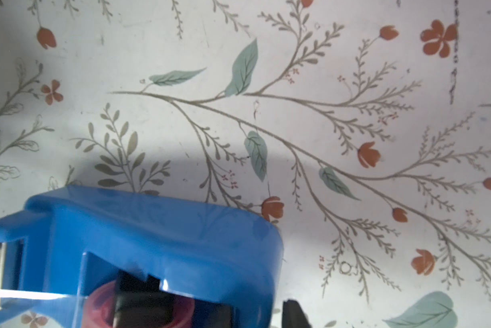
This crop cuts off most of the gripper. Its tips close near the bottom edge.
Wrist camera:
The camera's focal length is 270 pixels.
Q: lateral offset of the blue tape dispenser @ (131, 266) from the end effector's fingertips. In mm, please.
Left: 47 mm
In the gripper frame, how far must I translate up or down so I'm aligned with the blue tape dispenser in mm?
Up: 12 mm
